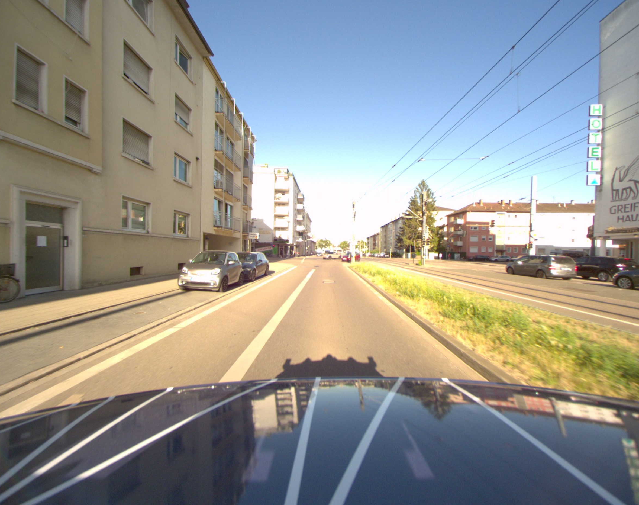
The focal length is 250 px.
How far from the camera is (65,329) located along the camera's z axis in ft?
16.8

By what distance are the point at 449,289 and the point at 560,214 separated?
74451 mm

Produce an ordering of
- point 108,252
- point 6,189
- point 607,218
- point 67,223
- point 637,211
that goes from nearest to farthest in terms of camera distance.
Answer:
point 6,189
point 67,223
point 108,252
point 637,211
point 607,218

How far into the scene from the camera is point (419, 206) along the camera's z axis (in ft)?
214

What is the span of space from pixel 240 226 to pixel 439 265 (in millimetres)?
19166

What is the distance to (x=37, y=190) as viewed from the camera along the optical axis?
699cm

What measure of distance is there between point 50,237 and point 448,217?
76575mm

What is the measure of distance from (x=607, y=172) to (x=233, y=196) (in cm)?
3486

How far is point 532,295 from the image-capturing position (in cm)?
865

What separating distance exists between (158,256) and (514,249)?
2890 inches

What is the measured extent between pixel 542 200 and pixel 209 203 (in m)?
80.9

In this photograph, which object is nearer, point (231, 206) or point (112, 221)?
point (112, 221)

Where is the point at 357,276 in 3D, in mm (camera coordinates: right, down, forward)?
(2047, 1329, 13426)

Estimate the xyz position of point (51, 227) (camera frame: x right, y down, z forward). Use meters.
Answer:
(-8.26, -0.78, 7.59)

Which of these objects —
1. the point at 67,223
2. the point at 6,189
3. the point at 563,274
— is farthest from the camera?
the point at 563,274

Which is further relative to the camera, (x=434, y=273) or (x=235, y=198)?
(x=235, y=198)

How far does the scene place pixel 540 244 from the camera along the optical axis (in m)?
60.2

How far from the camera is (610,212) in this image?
23.4m

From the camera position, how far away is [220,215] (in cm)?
1935

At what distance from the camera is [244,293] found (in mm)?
9899

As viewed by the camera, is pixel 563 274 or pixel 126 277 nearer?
pixel 126 277

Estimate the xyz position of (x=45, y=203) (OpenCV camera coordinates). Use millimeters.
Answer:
(-8004, -1412, 7199)

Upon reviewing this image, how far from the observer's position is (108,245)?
30.4ft
